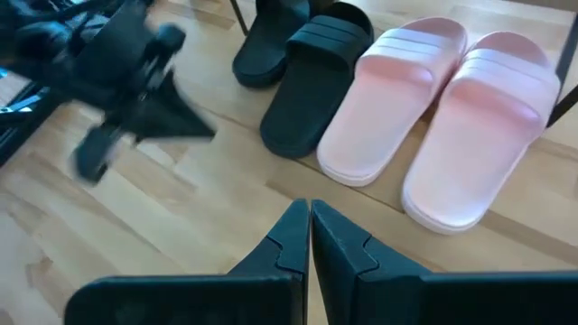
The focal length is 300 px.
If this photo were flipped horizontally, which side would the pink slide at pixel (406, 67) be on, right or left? left
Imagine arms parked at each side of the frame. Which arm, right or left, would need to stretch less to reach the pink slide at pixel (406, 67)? right
